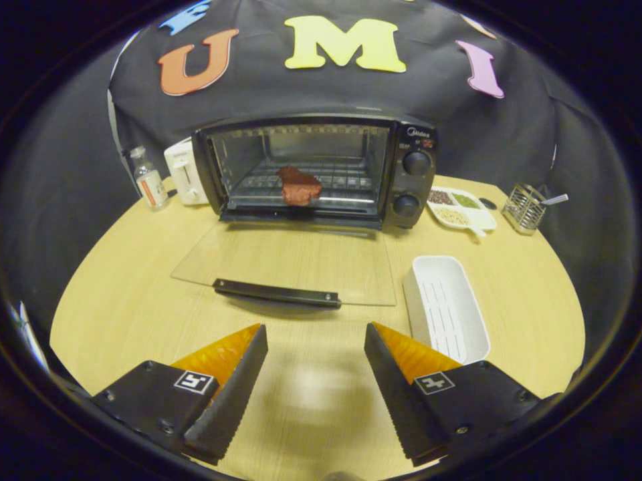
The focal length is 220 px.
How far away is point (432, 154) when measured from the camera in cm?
23.0

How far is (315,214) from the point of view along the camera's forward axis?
1.119 feet

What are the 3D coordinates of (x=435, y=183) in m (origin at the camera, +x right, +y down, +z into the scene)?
(0.308, -0.178, 0.501)

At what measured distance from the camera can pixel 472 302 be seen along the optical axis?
18.4cm

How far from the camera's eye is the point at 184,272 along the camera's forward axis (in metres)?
0.277

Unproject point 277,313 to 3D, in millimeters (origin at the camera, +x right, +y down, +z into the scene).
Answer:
(-50, 95, 228)

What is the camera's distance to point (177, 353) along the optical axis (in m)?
0.170

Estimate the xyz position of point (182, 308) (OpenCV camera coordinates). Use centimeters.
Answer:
(-18.2, 10.1, 22.5)

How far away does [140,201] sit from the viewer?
52.9cm

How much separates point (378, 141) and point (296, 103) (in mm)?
377

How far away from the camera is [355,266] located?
288 millimetres

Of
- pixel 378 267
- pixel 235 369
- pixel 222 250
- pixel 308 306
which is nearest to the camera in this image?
pixel 235 369

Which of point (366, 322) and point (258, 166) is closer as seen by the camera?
point (366, 322)

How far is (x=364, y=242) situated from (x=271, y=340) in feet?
0.692

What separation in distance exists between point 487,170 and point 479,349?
2.488ft

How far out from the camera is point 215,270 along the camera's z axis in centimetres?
28.3

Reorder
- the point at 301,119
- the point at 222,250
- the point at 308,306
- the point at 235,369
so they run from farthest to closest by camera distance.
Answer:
the point at 222,250 > the point at 301,119 > the point at 308,306 > the point at 235,369

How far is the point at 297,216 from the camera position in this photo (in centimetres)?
34.3

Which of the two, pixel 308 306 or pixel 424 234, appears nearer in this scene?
pixel 308 306

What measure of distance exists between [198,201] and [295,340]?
1.291 feet

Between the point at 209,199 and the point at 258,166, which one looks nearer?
the point at 209,199

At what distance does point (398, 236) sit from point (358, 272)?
4.50 inches

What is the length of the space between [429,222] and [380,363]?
13.50 inches
